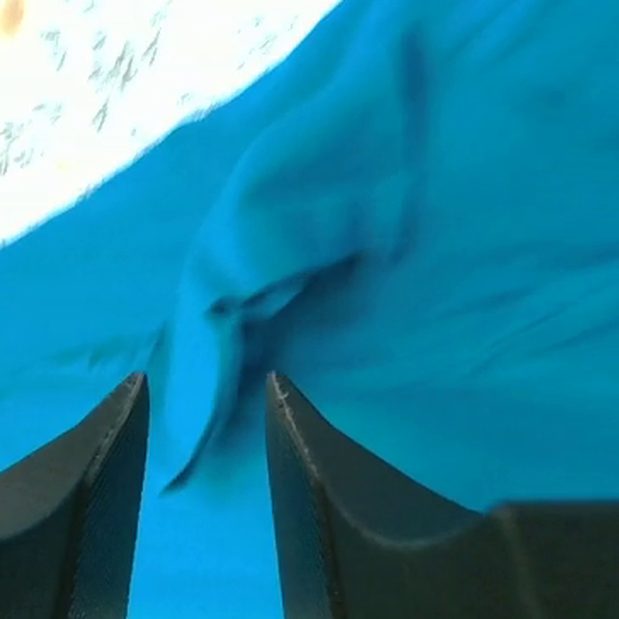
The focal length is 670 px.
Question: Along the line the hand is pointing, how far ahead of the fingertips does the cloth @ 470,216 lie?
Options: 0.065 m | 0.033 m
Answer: 0.065 m

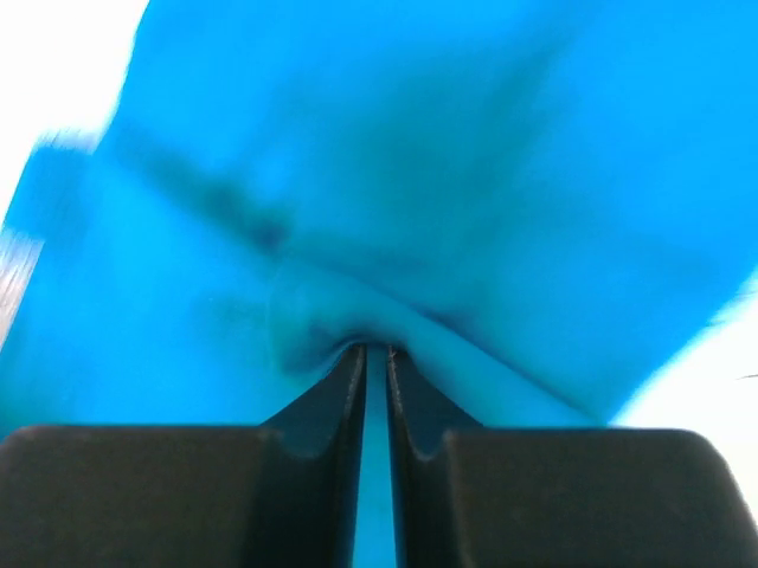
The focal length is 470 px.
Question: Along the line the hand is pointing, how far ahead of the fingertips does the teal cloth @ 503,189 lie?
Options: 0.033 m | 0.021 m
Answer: 0.033 m

